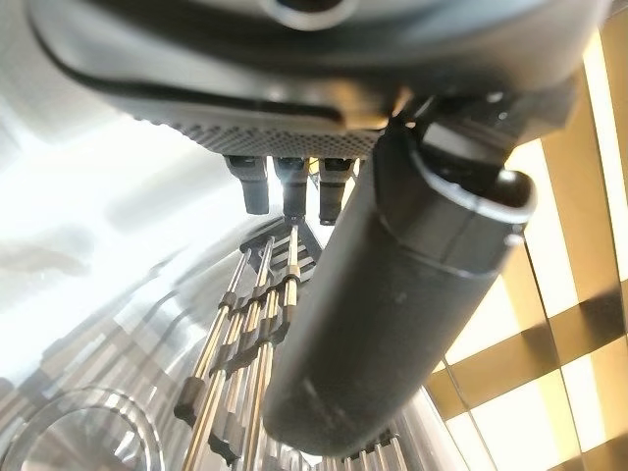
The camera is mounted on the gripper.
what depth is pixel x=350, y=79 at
47 mm.
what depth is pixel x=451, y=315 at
55 mm.
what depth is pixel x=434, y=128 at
50 mm.
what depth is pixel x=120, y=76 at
48 mm.
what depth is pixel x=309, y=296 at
69 mm.
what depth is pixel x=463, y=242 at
49 mm.
